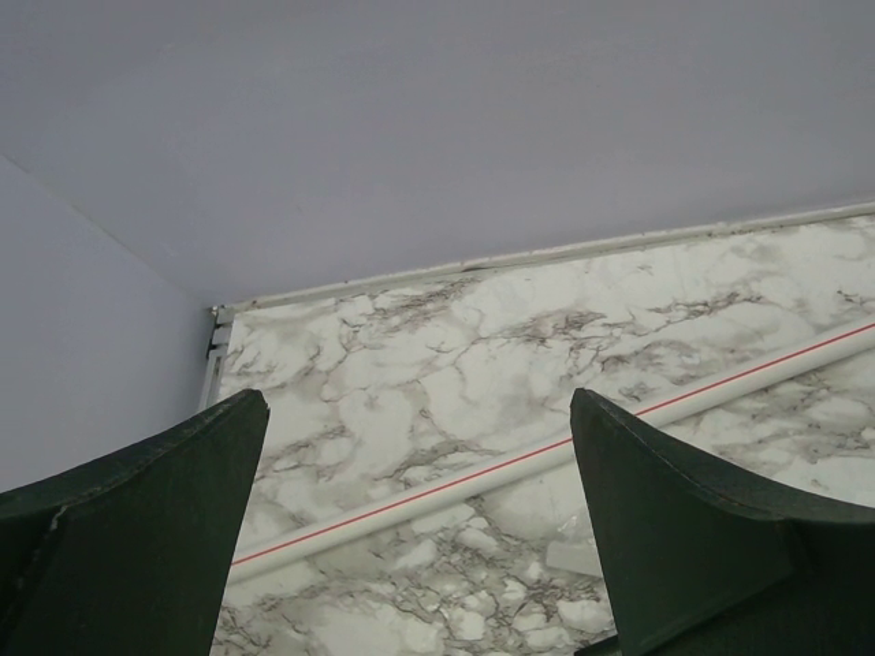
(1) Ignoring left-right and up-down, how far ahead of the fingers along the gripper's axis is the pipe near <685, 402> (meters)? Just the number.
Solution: 0.16
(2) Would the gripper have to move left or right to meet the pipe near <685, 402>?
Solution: right
